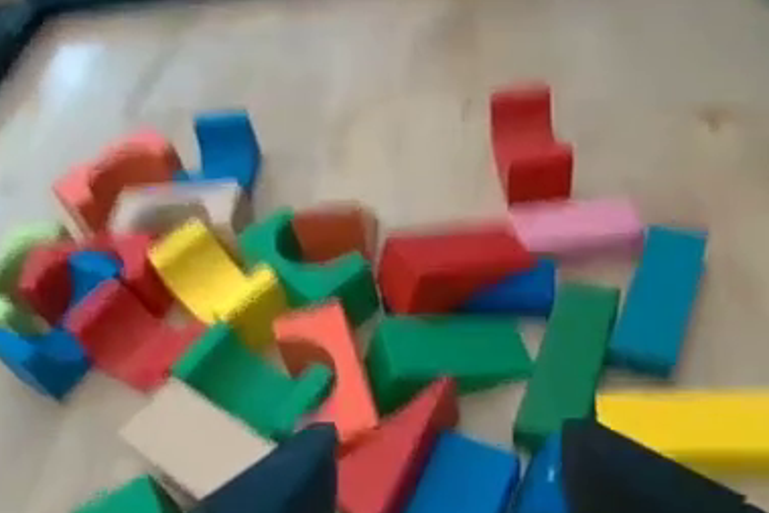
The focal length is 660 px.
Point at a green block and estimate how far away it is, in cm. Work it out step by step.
Pixel: (575, 343)
Edges: (537, 358), (599, 378)
Apparent span = sqrt((599 - 537)**2 + (378 - 358)**2) = 65 px
Physical span ~ 2.3 cm
Distance from the camera = focal length * physical span / apparent span = 660 * 2.3 / 65 = 23.4 cm
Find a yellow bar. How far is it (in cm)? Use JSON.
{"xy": [741, 430], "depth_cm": 21.8}
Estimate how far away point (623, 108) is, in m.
0.358
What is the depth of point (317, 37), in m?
0.455
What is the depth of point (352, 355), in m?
0.243
